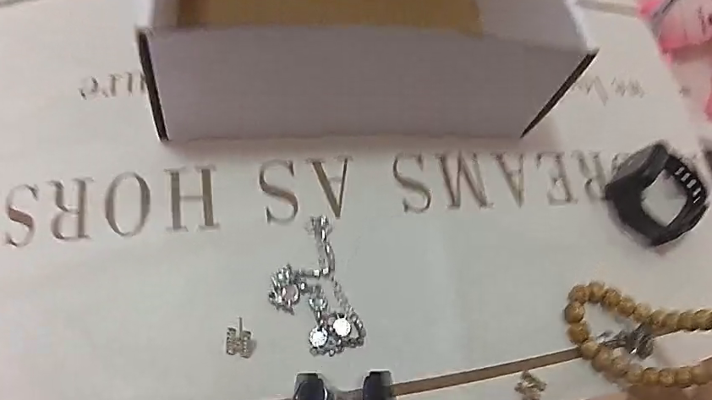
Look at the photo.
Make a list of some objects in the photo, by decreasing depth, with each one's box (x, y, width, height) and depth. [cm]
black smartwatch: [604, 142, 104, 105], 23.2 cm
gold earring: [226, 318, 29, 41], 19.5 cm

